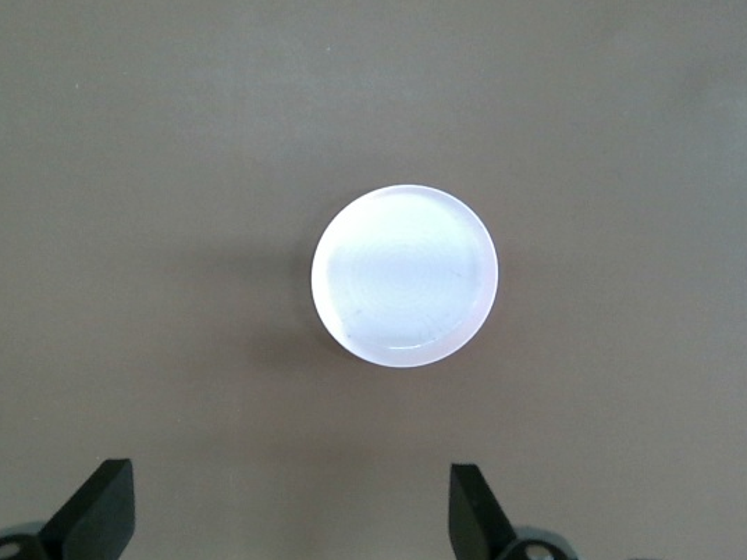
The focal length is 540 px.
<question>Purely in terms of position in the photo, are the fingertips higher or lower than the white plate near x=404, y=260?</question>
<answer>Lower</answer>
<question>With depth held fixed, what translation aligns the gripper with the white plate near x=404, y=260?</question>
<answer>8.7 centimeters to the right and 3.5 centimeters up</answer>
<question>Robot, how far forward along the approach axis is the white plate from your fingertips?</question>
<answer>About 38.6 centimeters</answer>
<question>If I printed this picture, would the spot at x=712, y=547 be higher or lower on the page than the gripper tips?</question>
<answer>Lower</answer>
